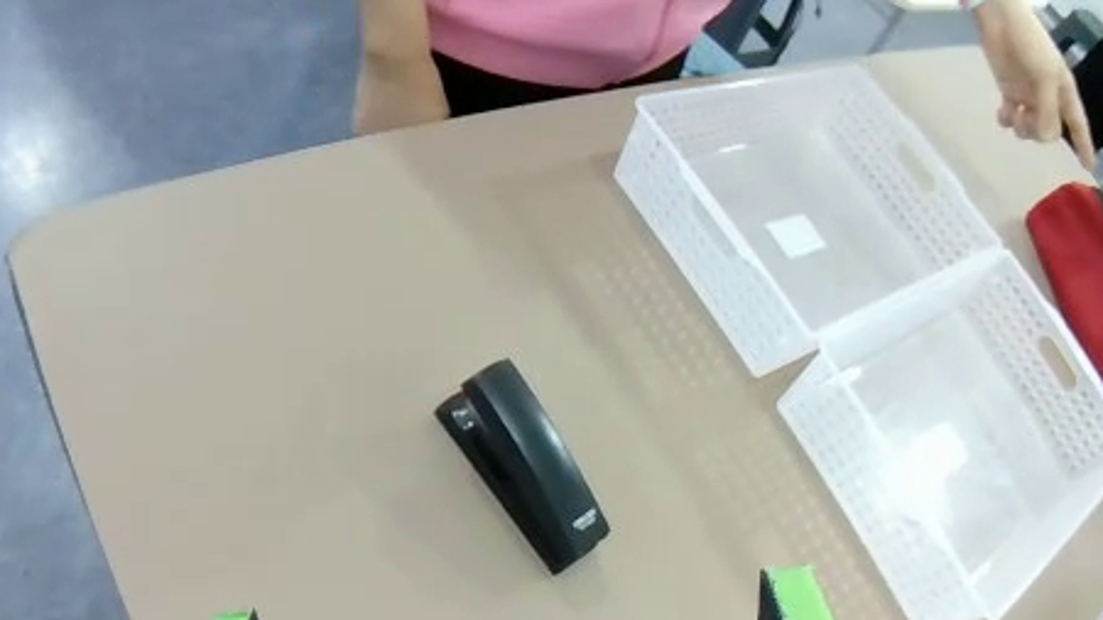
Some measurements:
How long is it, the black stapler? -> 11.2 centimeters.
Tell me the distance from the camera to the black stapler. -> 47.0 centimeters.
